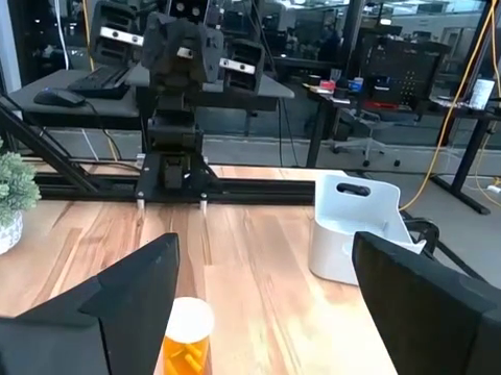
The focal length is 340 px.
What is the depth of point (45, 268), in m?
0.418
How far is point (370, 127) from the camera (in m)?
3.511
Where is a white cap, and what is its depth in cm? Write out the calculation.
Pixel: (191, 318)
Edge pixels: (185, 343), (198, 299)
Apparent size = sqrt((198 - 185)^2 + (343 - 299)^2) = 46 px
Actual size: about 4.1 cm
Distance = focal length * actual size / apparent size = 340 * 4.1 / 46 = 30.3 cm
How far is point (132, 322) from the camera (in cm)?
7.0
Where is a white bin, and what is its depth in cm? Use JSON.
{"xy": [351, 213], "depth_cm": 59.3}
